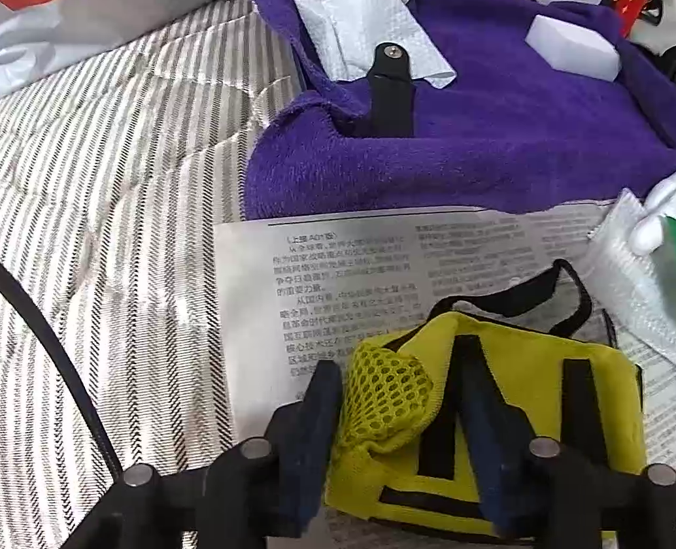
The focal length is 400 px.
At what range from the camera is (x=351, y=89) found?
0.204 meters

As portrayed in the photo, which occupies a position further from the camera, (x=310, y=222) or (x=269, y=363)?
(x=310, y=222)

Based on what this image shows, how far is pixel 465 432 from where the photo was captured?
0.097m

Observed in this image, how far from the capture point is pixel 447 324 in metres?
0.121

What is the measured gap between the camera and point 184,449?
0.371 ft

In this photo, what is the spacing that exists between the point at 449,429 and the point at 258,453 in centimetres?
5.5

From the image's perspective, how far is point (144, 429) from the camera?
0.115 metres

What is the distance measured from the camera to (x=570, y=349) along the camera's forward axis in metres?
0.124

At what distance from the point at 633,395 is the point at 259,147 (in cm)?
15.7

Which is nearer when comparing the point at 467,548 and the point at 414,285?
the point at 467,548

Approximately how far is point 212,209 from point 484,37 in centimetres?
25.8

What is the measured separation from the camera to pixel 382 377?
0.344 ft

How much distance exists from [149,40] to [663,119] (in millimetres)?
429

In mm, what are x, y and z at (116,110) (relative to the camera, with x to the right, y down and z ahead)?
(-133, -93, 196)

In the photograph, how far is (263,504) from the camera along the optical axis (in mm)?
68

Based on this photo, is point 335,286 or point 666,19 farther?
point 666,19

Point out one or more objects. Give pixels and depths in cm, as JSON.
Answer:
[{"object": "striped bed", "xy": [77, 209], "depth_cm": 15.9}]

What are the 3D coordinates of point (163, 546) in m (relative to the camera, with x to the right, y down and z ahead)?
(-0.036, 0.052, 0.060)
